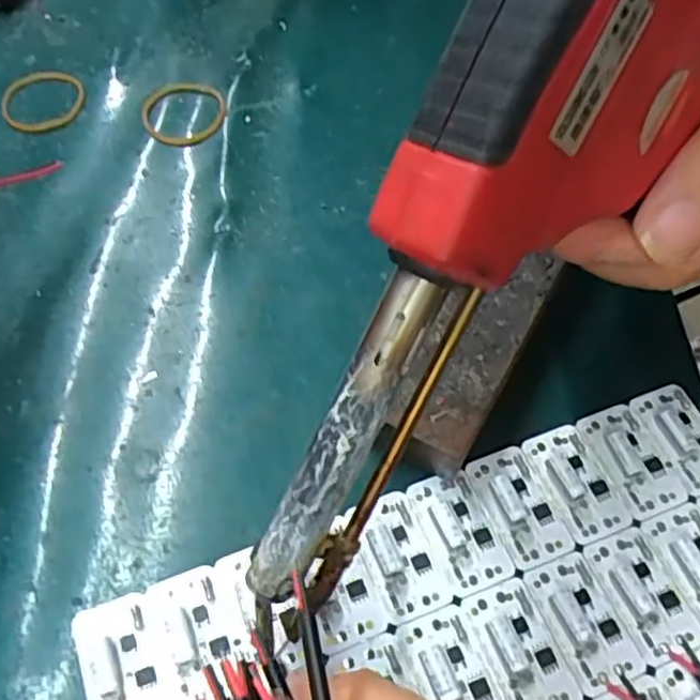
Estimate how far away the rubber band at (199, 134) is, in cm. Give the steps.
Edges: (141, 113), (227, 113)
Actual size ~ 3.6 cm
Apparent size = 227 - 141 = 86 px
Focal length ~ 720 px
Depth = focal length * actual size / apparent size = 720 * 3.6 / 86 = 30.1 cm
